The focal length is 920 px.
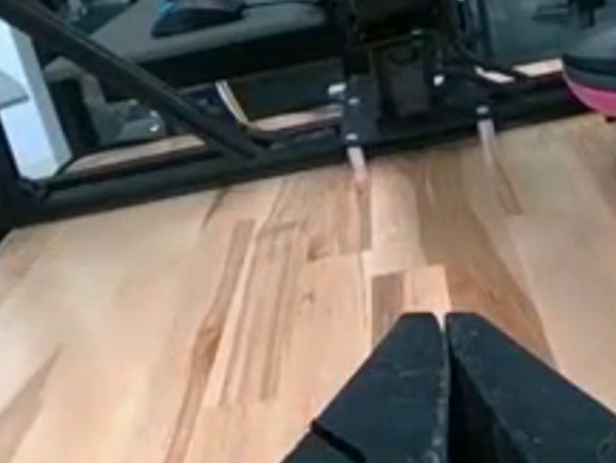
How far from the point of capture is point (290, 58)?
1084 mm

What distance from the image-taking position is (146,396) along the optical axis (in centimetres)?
49.7

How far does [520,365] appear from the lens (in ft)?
0.287

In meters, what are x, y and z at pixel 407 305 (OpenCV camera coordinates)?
(0.057, 0.041, 0.518)

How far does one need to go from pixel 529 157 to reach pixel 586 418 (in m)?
0.623

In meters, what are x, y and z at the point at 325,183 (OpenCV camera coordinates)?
(0.015, -0.039, 0.731)

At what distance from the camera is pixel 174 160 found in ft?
2.727

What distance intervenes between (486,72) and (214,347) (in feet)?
1.254

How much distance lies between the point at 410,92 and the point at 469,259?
241mm

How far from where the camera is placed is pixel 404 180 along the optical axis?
69.6cm

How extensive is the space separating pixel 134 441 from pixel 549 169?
0.353 meters

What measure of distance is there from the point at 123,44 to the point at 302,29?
0.834ft

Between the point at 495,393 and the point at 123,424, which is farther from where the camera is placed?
the point at 123,424

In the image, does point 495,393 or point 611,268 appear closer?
point 495,393

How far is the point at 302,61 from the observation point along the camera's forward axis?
3.553 ft

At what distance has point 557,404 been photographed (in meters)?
0.078

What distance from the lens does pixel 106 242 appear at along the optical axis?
28.64 inches

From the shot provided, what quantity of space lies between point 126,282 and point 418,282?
0.218 metres

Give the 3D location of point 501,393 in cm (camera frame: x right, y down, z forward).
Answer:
(1.7, 1.4, 8.1)

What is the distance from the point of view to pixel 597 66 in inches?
21.54
